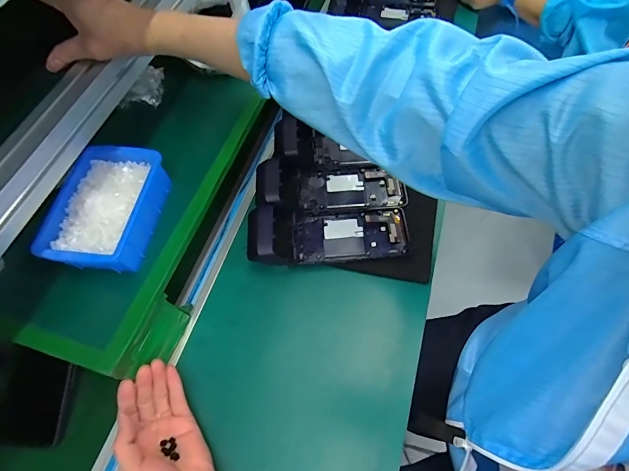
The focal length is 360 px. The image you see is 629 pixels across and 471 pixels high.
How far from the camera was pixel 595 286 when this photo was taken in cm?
23.9

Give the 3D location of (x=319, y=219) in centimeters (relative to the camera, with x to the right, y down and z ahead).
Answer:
(0.9, -2.4, 53.5)

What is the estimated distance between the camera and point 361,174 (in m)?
0.56

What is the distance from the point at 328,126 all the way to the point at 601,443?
0.35 meters

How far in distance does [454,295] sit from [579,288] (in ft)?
3.83

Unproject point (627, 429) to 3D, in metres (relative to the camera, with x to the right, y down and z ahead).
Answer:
(0.177, 0.110, 0.197)

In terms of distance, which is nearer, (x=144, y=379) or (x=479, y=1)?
(x=144, y=379)

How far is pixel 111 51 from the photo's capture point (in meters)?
0.39

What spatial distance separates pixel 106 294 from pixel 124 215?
0.319 ft

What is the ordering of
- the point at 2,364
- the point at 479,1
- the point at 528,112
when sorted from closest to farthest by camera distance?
1. the point at 528,112
2. the point at 2,364
3. the point at 479,1

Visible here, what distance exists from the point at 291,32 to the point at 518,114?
0.23 metres

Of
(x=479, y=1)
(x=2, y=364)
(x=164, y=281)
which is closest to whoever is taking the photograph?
(x=164, y=281)

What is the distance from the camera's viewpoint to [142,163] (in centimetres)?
44.0

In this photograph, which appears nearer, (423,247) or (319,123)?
(319,123)

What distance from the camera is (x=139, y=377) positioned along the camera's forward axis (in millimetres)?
412

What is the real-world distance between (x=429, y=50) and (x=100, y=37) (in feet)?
1.10

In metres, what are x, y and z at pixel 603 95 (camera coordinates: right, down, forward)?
(0.185, -0.090, 0.222)

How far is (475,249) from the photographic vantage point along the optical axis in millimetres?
1233

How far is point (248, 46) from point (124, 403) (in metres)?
0.41

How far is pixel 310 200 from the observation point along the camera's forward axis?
547mm

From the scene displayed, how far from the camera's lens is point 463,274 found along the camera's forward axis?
1298mm

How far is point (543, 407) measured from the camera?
0.914 ft

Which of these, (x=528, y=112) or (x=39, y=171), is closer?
(x=528, y=112)
